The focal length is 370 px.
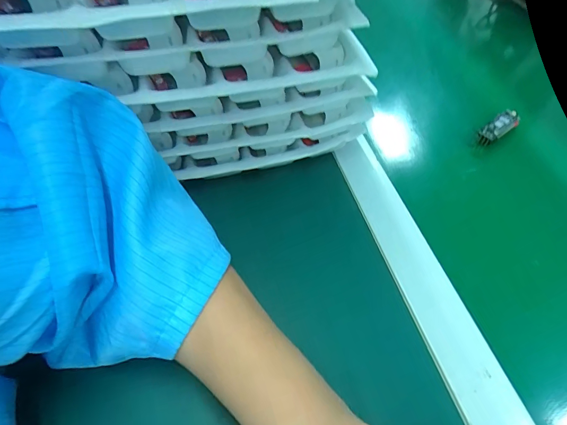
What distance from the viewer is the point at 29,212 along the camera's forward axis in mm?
173

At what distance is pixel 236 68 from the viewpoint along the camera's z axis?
0.251m

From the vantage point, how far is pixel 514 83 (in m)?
0.726

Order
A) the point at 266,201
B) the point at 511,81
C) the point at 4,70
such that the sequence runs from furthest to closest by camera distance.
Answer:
the point at 511,81 > the point at 266,201 > the point at 4,70

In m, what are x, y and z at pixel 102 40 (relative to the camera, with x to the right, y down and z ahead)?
(-0.103, -0.098, 0.210)

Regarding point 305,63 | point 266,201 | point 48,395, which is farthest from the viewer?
point 266,201

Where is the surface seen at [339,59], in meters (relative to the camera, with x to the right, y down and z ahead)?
(0.041, -0.112, 0.270)

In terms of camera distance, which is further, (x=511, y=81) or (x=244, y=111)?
(x=511, y=81)

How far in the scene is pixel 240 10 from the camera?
204 mm

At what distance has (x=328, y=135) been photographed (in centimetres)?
32.5

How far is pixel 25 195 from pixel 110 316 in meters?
0.072

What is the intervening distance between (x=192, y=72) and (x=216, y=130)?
54 mm

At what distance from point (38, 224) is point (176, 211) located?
7.1cm

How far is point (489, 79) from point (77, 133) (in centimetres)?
81.1

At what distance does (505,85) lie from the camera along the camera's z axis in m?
0.738

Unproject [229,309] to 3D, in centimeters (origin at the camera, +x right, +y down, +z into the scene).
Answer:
(-2.8, 4.9, 18.9)

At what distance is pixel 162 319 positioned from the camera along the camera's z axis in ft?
0.615

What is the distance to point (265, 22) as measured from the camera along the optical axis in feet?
0.745

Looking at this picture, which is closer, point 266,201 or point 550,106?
point 266,201

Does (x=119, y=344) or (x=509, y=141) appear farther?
(x=509, y=141)

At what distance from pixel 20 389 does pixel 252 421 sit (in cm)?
14.6

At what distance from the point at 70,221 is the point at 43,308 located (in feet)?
0.133

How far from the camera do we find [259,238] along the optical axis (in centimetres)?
38.1
